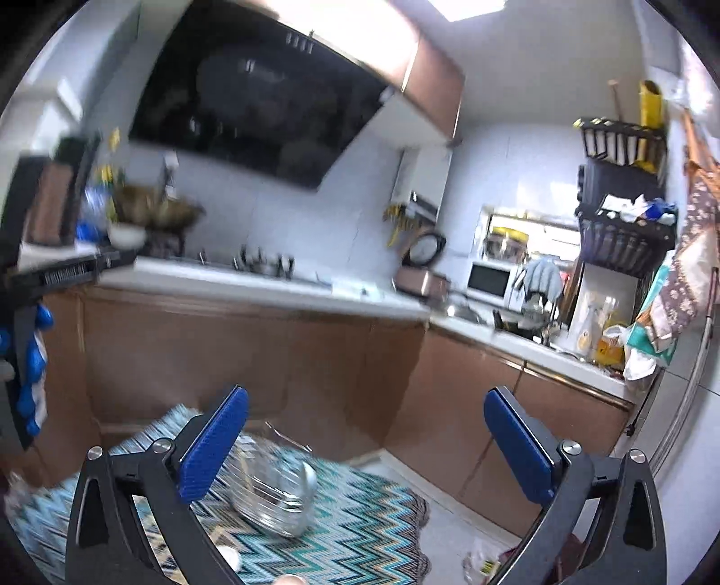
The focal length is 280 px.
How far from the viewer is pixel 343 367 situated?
35.57 inches

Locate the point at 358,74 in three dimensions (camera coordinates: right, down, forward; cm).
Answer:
(-2.9, -86.4, 76.4)

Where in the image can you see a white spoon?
[231, 558]

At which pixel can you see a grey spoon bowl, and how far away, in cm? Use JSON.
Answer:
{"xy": [309, 473], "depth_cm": 33.7}

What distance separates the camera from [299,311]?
0.731 metres

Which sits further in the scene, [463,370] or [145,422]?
[463,370]

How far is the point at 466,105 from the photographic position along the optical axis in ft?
4.753

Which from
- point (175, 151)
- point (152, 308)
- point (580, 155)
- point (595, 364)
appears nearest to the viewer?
point (152, 308)

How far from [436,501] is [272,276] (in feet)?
3.733

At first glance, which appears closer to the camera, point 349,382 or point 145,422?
point 145,422

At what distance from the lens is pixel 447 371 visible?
1064 millimetres

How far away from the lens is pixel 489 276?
4.904ft

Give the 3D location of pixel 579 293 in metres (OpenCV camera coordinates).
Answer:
(1.104, -0.069, 1.130)

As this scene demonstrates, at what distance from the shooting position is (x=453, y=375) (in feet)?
3.418

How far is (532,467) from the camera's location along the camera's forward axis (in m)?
0.071

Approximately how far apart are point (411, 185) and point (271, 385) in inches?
50.65

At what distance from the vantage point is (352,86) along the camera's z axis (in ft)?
2.624

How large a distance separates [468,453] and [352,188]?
138.3cm

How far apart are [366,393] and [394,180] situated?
4.021 ft
